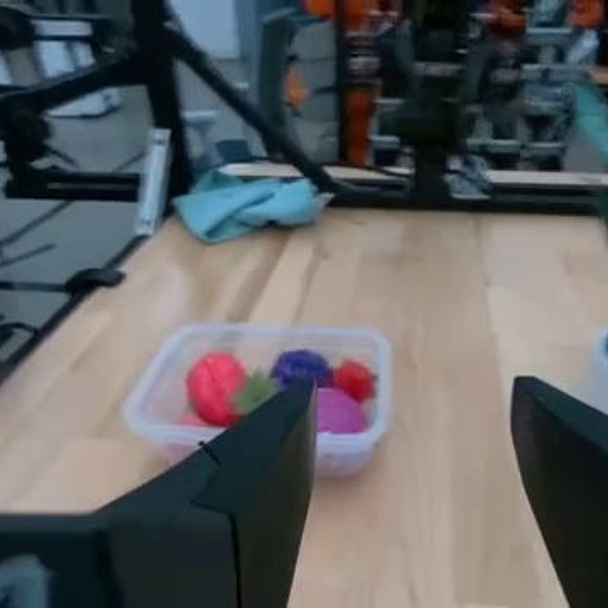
Query: Is the red toy strawberry @ (217, 377) to the gripper's left or to its right?
Result: Aligning the TCP with the red toy strawberry @ (217, 377) requires a shift to the left.
Query: How far must the jaws travel forward to reach the level of the red toy strawberry @ (217, 377)?
Result: To be level with the red toy strawberry @ (217, 377), the gripper must still advance 9.9 inches.
